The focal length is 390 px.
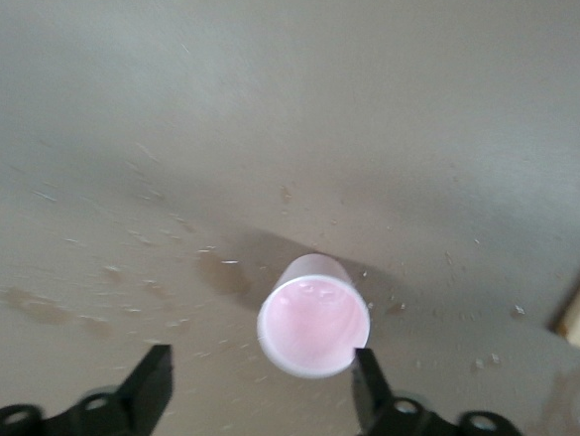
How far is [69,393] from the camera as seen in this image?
1.319ft

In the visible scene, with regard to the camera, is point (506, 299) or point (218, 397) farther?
point (218, 397)

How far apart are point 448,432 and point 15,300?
425mm

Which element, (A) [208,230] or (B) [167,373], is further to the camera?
(A) [208,230]

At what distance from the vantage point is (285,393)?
0.38 meters

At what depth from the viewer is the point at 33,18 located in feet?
1.03

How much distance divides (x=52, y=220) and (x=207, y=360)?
0.20m

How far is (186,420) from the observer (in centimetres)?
39.7

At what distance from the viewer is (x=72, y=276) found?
36.9cm

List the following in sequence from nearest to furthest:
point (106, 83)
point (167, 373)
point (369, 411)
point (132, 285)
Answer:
point (369, 411) → point (167, 373) → point (106, 83) → point (132, 285)

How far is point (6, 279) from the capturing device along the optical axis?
37.6 cm

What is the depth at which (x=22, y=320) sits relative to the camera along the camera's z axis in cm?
38.6

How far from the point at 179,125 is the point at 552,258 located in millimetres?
337

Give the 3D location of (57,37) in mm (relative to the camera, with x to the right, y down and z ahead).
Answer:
(-193, -149, 317)

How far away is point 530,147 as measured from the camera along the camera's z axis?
1.009 feet

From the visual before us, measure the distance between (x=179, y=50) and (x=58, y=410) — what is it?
0.40m

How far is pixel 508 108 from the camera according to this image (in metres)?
0.30

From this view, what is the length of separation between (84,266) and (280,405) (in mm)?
237

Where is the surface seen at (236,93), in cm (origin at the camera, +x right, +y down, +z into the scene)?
(-4.4, -10.1, 31.6)

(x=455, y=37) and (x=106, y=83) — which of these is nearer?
(x=455, y=37)

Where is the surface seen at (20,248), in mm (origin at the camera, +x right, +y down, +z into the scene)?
(-262, 30, 366)

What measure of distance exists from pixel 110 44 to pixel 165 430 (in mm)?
381

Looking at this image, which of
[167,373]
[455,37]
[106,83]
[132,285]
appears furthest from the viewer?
[132,285]
